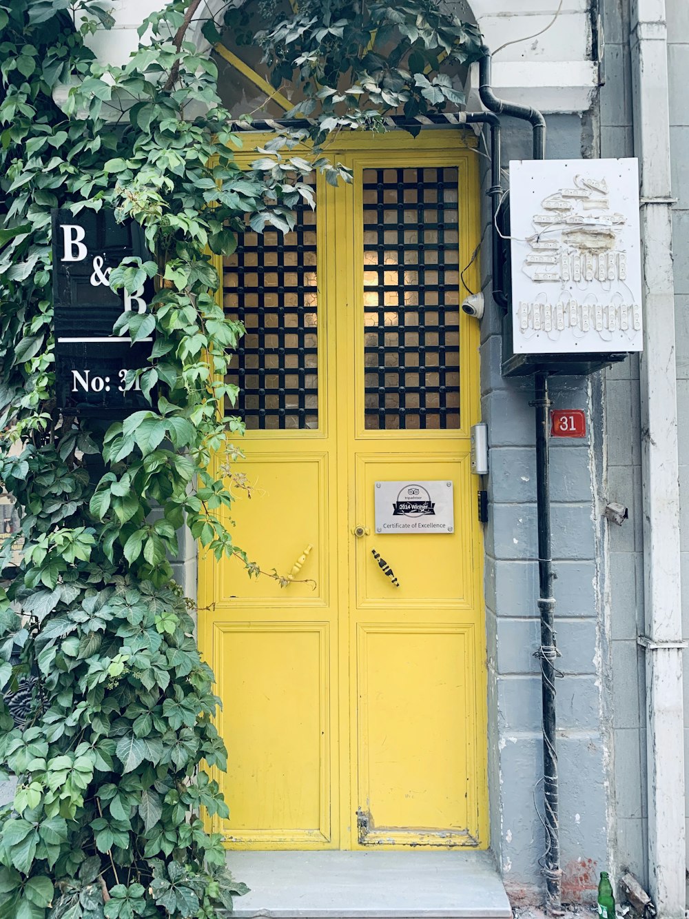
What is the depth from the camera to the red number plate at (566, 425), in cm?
300.0
